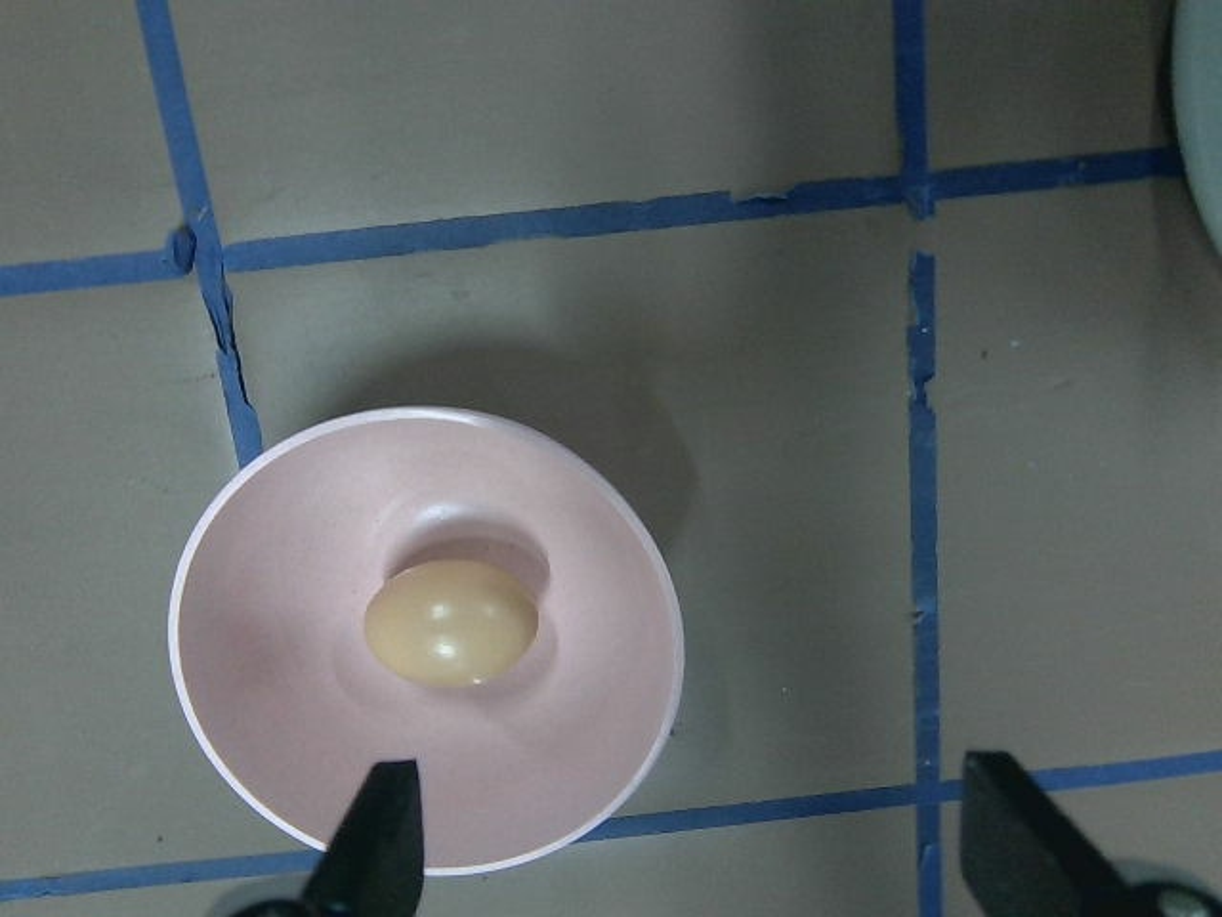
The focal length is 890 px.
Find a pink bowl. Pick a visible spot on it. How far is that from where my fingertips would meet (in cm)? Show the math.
Where the fingertips would meet: pixel (684, 779), depth ≈ 16.0 cm
Pink bowl: pixel (527, 755), depth ≈ 30.7 cm
Ahead = object depth - fingertip depth = 30.7 - 16.0 = 14.7 cm
Right of the fingertips ≈ -4.3 cm
Down from the fingertips ≈ 4.4 cm
Straight-line distance = √(ahead² + right² + down²) = √(14.7² + (-4.3)² + 4.4²) = 15.9 cm
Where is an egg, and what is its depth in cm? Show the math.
Position in the image: (447, 621)
Edge pixels: (365, 623), (537, 623)
Span in pixels = 537 - 365 = 172 px
Actual span ≈ 5.8 cm
Depth = focal length · actual span / span in pixels = 890 · 5.8 / 172 = 30.0 cm
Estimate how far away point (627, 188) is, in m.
0.293
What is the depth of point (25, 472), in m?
0.312
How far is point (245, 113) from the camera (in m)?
0.283
